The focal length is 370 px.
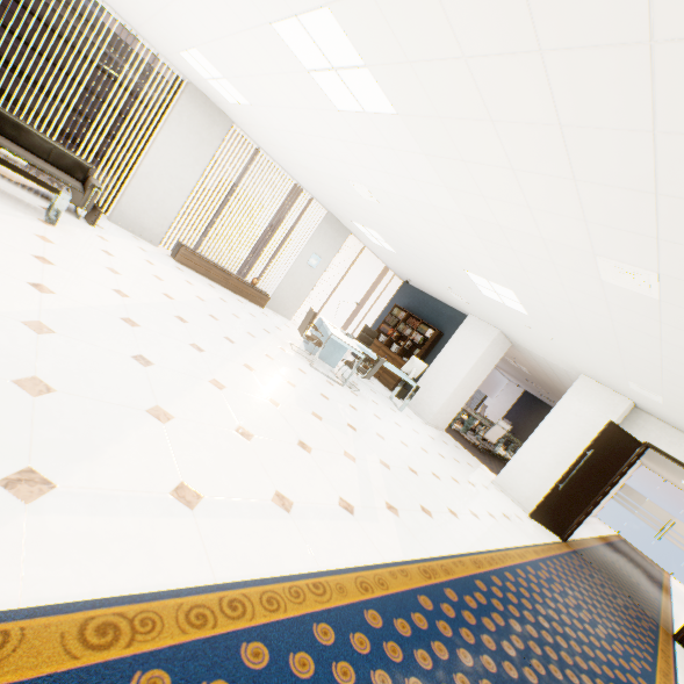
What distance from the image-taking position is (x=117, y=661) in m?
1.19

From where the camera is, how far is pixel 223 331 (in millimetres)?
5392

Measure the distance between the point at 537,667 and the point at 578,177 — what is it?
357 cm

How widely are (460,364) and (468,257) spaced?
14.9ft

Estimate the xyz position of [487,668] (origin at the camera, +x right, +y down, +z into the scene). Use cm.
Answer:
(93, 211, 240)

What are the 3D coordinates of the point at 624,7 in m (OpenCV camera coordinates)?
(1.13, -1.34, 1.55)

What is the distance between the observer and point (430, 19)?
7.21 ft

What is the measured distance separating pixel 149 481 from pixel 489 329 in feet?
29.7

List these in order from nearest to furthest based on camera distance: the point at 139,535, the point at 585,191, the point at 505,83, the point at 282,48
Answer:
1. the point at 139,535
2. the point at 505,83
3. the point at 585,191
4. the point at 282,48

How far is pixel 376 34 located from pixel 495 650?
4380 mm

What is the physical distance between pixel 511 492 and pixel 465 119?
7.59 m

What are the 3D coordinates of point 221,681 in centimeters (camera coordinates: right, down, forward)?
(-45, 125, 134)

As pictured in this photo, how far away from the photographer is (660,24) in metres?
1.53

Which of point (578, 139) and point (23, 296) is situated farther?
point (23, 296)

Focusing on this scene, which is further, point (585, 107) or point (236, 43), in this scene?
point (236, 43)

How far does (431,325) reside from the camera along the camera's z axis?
10648mm

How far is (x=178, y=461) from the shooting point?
2.26 m

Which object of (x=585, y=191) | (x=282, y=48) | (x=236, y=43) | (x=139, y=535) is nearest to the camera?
(x=139, y=535)

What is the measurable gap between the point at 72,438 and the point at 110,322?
176cm

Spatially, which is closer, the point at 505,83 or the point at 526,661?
the point at 505,83

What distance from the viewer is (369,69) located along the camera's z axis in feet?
9.85

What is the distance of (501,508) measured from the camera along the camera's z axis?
6658 mm

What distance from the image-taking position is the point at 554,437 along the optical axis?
787 cm
